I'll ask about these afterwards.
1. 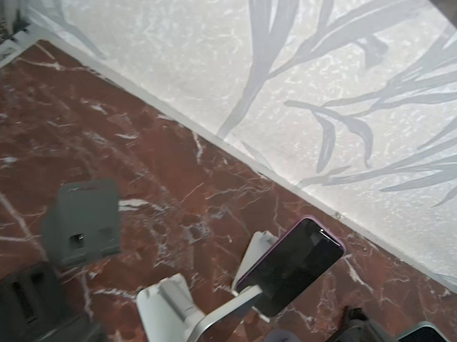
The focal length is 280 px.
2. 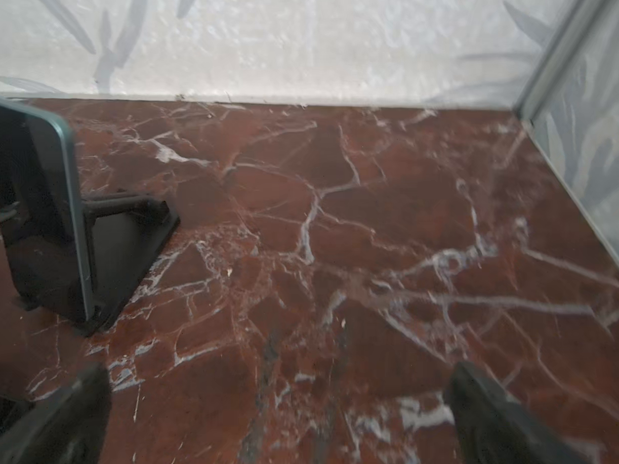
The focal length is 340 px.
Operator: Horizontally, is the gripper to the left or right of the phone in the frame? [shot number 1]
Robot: left
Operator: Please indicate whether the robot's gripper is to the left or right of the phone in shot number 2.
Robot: right
